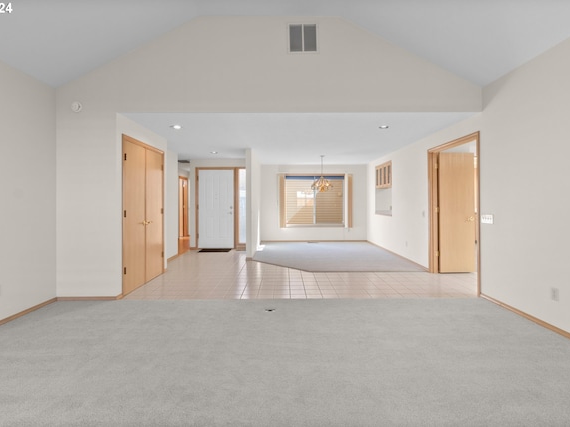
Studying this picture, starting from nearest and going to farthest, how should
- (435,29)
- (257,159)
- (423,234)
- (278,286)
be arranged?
(435,29) < (278,286) < (423,234) < (257,159)

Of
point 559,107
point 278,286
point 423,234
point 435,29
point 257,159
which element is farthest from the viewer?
point 257,159

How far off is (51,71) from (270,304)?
3.60m

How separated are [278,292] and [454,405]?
2.77 m

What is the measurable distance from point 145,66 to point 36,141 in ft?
4.90

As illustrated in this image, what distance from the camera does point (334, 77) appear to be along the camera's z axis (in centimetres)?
414

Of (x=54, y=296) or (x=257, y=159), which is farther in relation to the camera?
(x=257, y=159)

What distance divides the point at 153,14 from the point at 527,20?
3.70 metres

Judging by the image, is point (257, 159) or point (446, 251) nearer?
point (446, 251)

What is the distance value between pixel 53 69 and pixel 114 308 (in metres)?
2.75

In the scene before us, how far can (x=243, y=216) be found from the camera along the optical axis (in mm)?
9196

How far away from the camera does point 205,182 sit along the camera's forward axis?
8742 mm

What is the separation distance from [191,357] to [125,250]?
234 cm

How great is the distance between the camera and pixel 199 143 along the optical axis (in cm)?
635

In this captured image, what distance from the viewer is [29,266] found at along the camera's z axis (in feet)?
12.1

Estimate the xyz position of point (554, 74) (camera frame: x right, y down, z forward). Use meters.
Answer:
(2.43, -1.26, 3.04)

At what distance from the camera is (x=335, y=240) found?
10138 mm

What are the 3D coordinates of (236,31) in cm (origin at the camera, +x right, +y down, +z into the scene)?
(-58, -222, 413)

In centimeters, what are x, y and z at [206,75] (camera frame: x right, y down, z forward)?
(-95, -169, 415)

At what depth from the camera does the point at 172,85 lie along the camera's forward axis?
13.6 ft

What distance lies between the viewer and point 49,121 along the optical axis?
4.00m

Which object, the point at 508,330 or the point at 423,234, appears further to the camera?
the point at 423,234

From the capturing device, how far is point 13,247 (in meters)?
3.46
